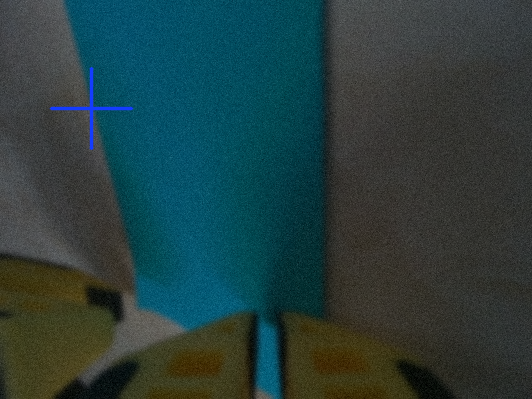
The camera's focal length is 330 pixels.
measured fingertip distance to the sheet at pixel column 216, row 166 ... 0.048 meters.
